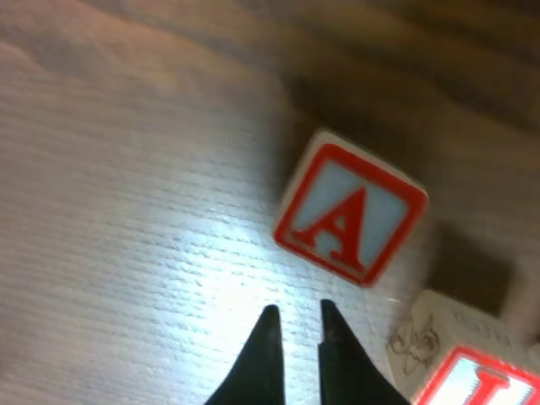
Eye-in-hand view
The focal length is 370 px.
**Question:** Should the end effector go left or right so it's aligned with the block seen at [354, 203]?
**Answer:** Right

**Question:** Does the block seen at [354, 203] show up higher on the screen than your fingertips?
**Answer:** Yes

